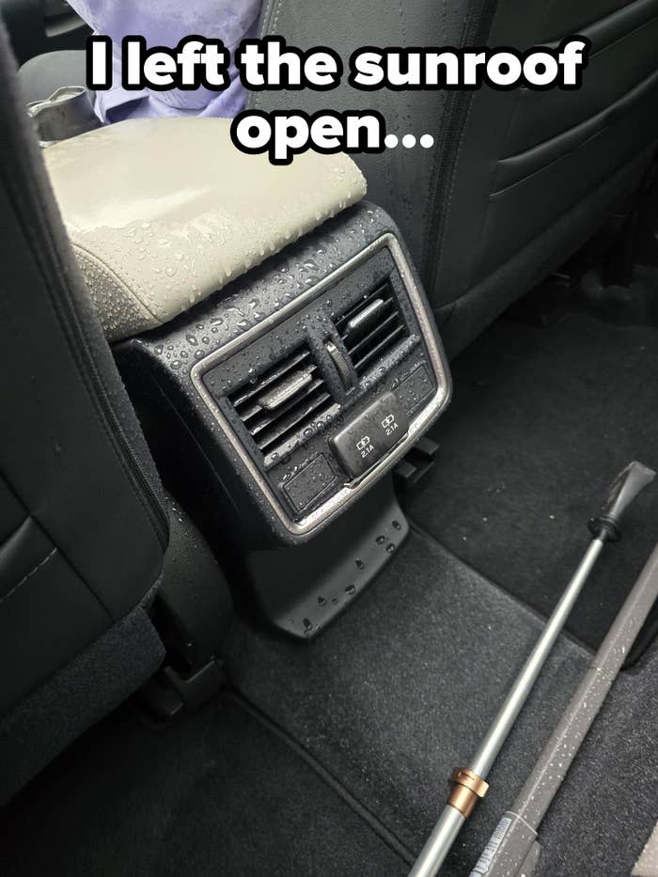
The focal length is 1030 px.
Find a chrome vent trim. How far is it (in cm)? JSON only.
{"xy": [289, 311], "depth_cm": 67.6}
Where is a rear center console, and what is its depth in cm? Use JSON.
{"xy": [297, 409], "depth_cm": 71.3}
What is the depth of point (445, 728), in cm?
82.9
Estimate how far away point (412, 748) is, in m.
0.82
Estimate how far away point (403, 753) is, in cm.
81.8
